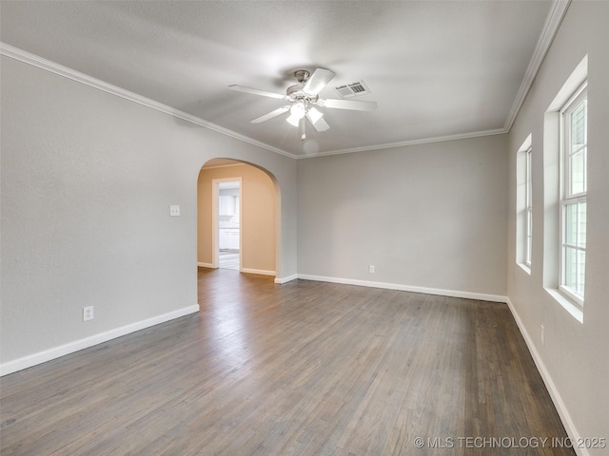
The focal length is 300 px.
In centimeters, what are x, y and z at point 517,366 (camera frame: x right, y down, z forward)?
(177, 115, 246)

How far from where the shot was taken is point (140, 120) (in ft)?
10.6

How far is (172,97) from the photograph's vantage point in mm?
3172

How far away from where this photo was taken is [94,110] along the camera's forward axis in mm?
2840

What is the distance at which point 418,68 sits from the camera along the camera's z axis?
8.43 feet

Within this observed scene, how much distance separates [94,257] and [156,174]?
111 centimetres

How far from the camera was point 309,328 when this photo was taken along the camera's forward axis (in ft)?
11.0

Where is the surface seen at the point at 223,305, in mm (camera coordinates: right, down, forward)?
(-1163, 1109, 4219)

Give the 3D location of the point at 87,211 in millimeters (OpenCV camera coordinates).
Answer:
(-2060, -158, 2795)

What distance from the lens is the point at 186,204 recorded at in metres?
3.77

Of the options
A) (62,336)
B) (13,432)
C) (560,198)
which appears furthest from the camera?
(62,336)

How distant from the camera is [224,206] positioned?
13.2 metres

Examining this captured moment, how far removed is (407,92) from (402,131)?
138 cm

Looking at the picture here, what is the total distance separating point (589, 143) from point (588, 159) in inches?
3.1

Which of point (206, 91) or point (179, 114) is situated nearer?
point (206, 91)

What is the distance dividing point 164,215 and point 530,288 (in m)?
3.94

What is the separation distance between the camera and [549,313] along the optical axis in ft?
7.00

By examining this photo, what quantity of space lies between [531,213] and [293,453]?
10.2ft

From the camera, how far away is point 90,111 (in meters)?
2.81

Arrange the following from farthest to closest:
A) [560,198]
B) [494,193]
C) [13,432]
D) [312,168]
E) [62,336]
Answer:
[312,168]
[494,193]
[62,336]
[560,198]
[13,432]

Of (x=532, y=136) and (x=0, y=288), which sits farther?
(x=532, y=136)

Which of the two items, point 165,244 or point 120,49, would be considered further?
point 165,244

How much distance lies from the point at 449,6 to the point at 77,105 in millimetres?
3127
